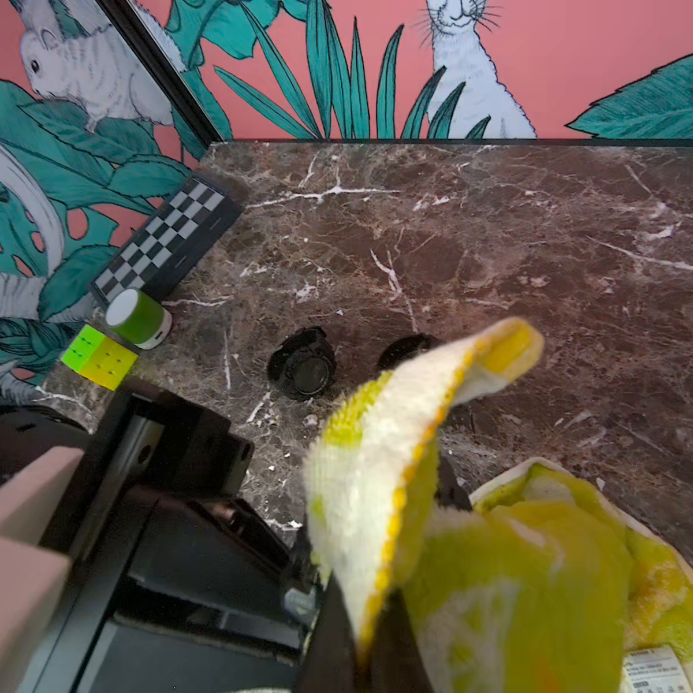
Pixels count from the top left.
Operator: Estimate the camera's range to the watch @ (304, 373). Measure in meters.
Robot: Close to 0.383 m.
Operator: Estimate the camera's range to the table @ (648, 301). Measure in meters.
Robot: Close to 0.327 m.
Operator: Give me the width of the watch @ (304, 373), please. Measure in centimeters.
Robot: I'd say 7.2 cm.
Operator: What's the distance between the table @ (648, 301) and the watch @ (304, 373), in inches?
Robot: Just about 12.1 in.
